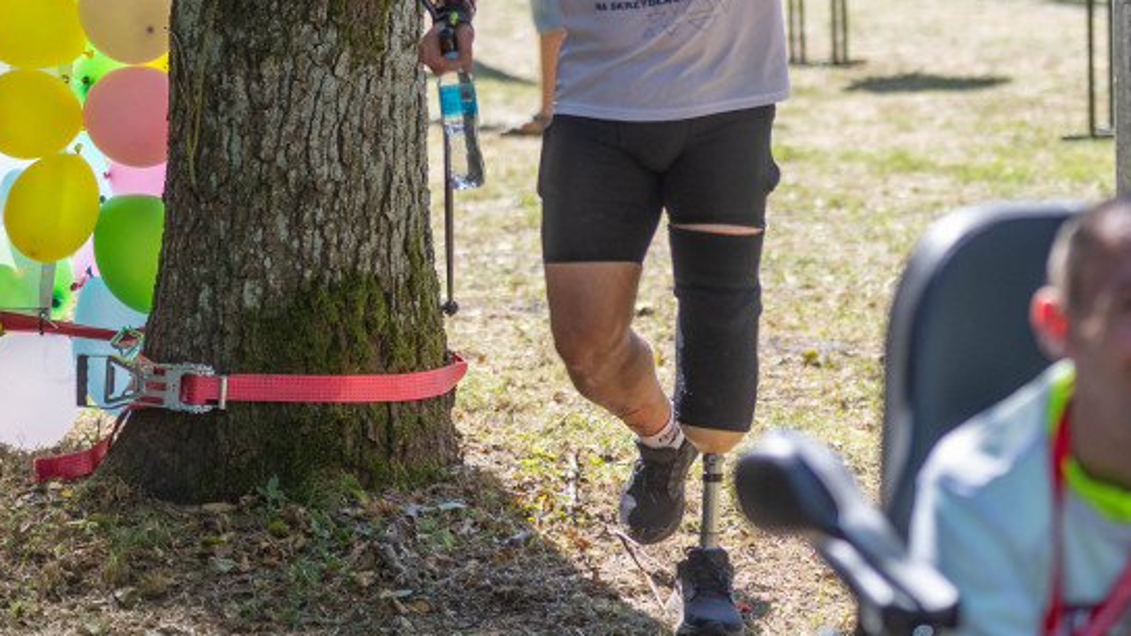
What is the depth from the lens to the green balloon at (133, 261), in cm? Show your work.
Opposite edges: (144, 194), (127, 307)
True size across the view ≈ 28.1 cm
Size in the image = √((144 − 127)² + (307 − 194)²) = 114 px
Focal length ≈ 4400 px
Distance from the camera = focal length × true size ÷ size in the image = 4400 × 28.1 ÷ 114 = 1084.6 cm
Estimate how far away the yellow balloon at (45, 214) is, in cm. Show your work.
Opposite edges: (51, 153), (51, 261)
True size across the view ≈ 27.5 cm
Size in the image = 261 − 153 = 108 px
Distance from the camera = focal length × true size ÷ size in the image = 4400 × 27.5 ÷ 108 = 1120.4 cm
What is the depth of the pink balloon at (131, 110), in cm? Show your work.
Opposite edges: (127, 66), (127, 165)
True size across the view ≈ 24.6 cm
Size in the image = 165 − 66 = 99 px
Distance from the camera = focal length × true size ÷ size in the image = 4400 × 24.6 ÷ 99 = 1093.3 cm
